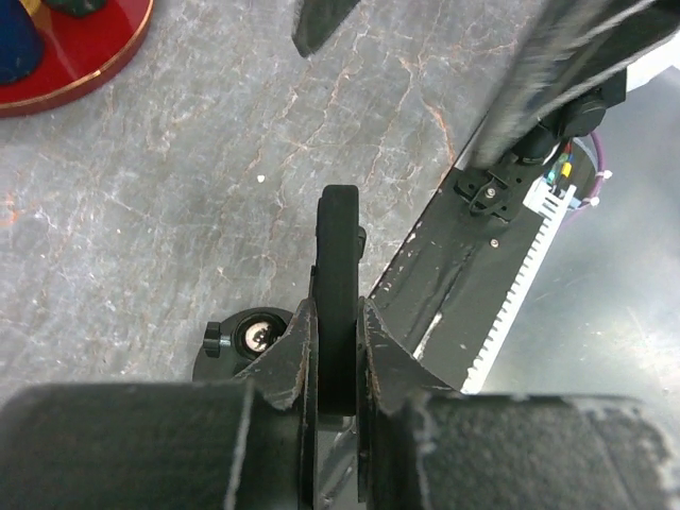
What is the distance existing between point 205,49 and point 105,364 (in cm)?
32.8

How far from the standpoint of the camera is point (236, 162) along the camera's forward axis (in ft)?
1.331

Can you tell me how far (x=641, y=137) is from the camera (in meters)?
0.499

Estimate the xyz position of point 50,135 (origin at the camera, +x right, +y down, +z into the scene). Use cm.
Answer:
(-27.5, -11.3, 38.3)

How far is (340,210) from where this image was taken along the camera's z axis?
0.136 meters

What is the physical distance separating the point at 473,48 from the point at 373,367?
1.700 feet

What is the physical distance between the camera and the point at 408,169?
43.5 centimetres

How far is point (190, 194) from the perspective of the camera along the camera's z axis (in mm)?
388

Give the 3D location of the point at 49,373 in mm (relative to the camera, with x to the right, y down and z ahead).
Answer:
(-235, 93, 326)

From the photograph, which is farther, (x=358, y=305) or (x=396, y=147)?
(x=396, y=147)

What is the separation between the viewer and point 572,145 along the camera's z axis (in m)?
0.478

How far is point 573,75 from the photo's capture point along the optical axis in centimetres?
12.6

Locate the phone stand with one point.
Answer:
[247,339]

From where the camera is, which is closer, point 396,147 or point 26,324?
point 26,324

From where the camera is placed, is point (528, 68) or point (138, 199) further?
point (138, 199)

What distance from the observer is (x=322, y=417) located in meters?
0.121

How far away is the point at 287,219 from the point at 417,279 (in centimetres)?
13.6

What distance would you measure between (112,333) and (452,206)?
0.335 m
